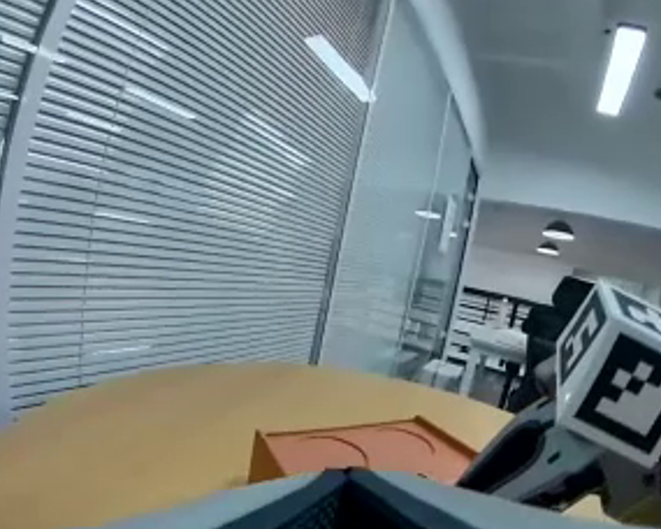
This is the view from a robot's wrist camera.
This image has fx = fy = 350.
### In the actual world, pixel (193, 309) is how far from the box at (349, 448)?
Approx. 63.2 centimeters.

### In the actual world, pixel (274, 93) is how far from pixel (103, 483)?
Approx. 99.9 centimeters.

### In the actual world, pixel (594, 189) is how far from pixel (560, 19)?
Approx. 223.6 centimeters.

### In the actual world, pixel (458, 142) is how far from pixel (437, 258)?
Approx. 104.8 centimeters.

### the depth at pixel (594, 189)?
Approx. 377.2 centimeters.

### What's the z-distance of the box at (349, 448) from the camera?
Approx. 37.3 centimeters.

